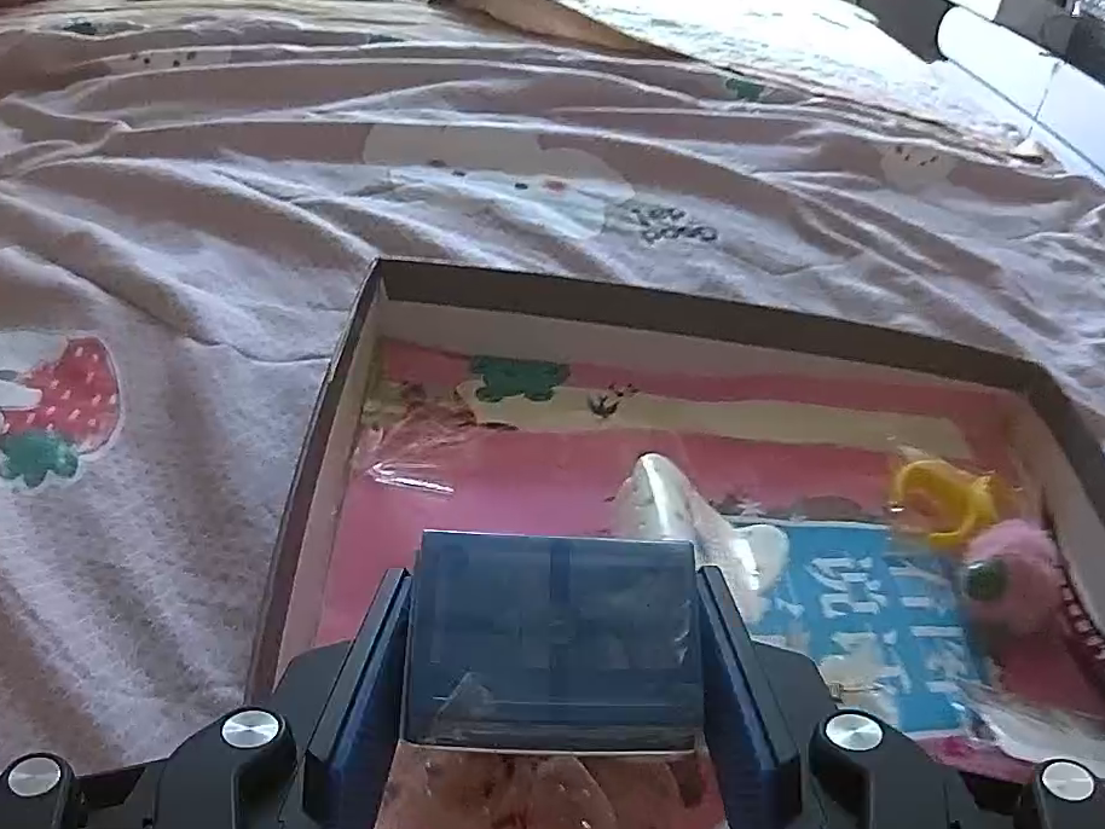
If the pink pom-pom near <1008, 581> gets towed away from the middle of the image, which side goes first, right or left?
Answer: Right
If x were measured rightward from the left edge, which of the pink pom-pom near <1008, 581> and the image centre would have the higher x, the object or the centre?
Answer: The object
